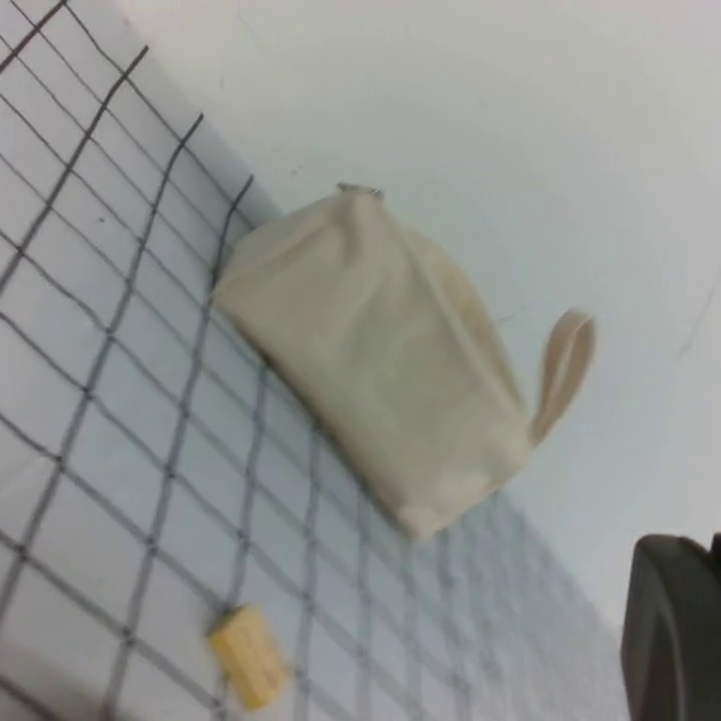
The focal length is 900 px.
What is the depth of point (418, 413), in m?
0.50
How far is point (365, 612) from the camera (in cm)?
47.1
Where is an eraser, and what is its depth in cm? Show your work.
Position in the image: (248, 657)
Opposite edges: (223, 670), (276, 644)
Span in pixels = sqrt((276 - 223)**2 + (670 - 644)**2) = 59 px
True span ~ 2.4 cm
Distance = focal length * true span / span in pixels = 900 * 2.4 / 59 = 36.6 cm
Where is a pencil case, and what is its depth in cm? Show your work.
Position in the image: (377, 361)
Opposite edges: (312, 203), (527, 460)
Span in pixels = sqrt((527 - 312)**2 + (460 - 203)**2) = 335 px
True span ~ 19.1 cm
Distance = focal length * true span / span in pixels = 900 * 19.1 / 335 = 51.3 cm
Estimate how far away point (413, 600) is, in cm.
53.0
